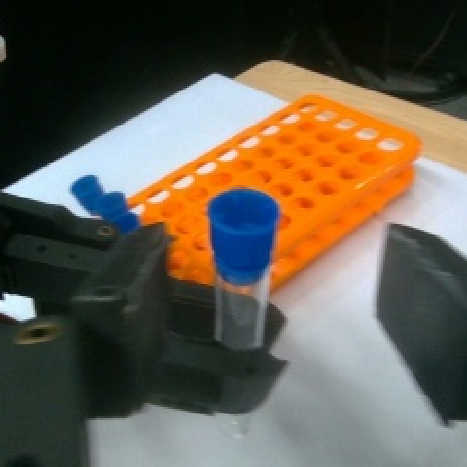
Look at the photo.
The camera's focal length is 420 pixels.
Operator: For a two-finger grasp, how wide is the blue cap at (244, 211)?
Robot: 0.014 meters
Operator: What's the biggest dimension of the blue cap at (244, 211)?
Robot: 0.021 meters
